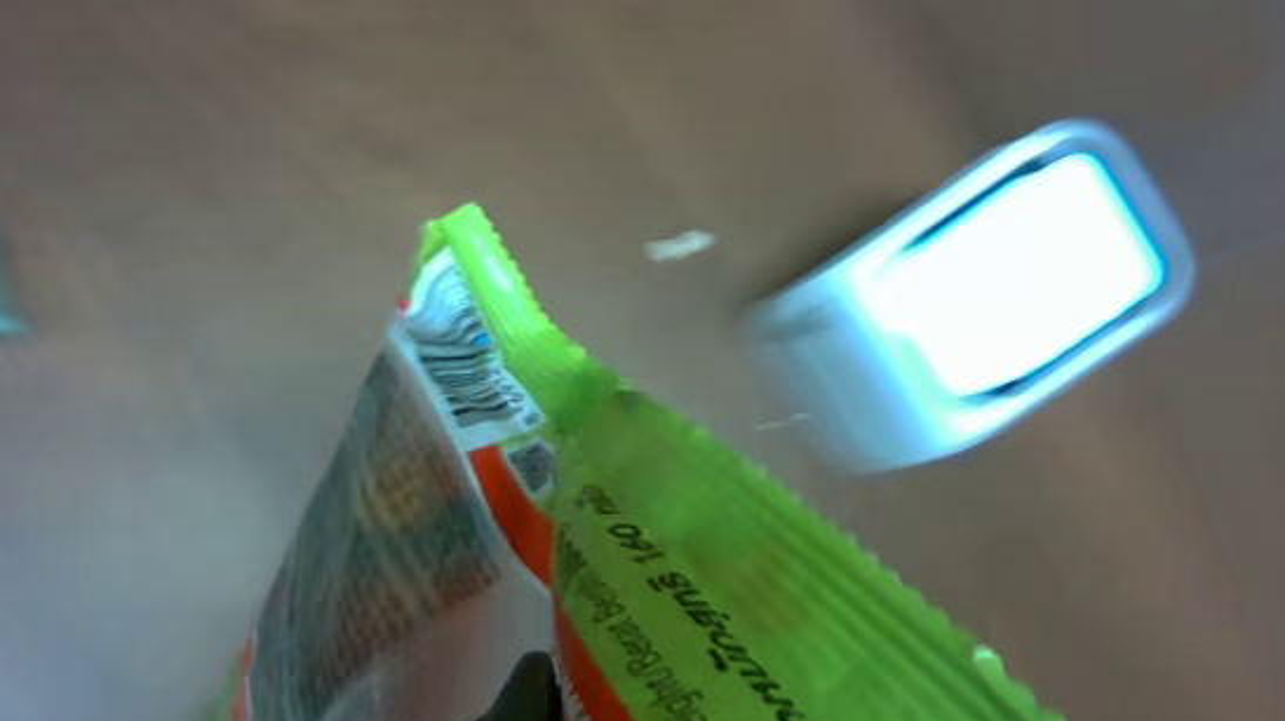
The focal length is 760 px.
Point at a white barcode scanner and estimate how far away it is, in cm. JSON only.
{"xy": [1013, 280], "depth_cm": 29.8}
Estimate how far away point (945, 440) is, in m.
0.30
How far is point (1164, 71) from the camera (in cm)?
28.3
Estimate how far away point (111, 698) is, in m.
0.25
